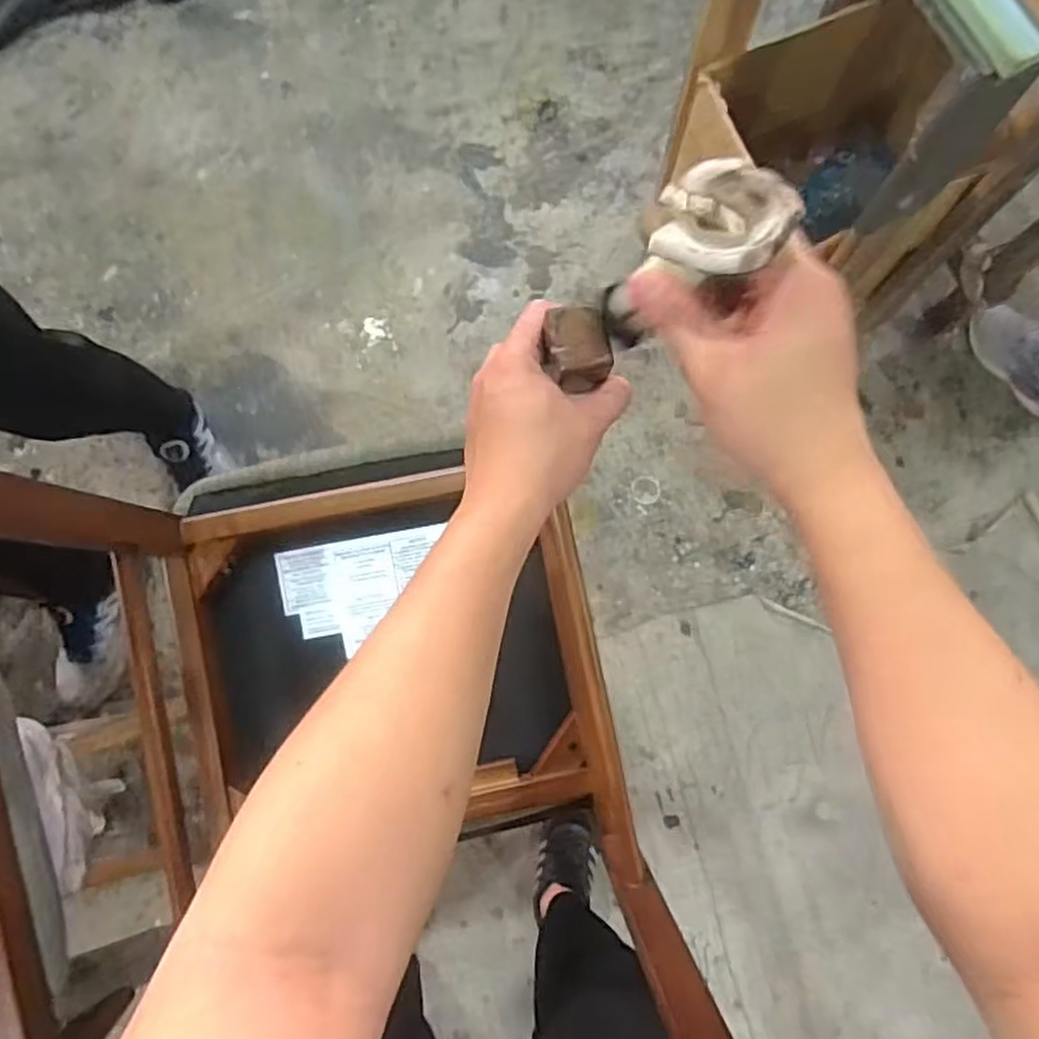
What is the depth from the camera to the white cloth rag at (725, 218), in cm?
32.6
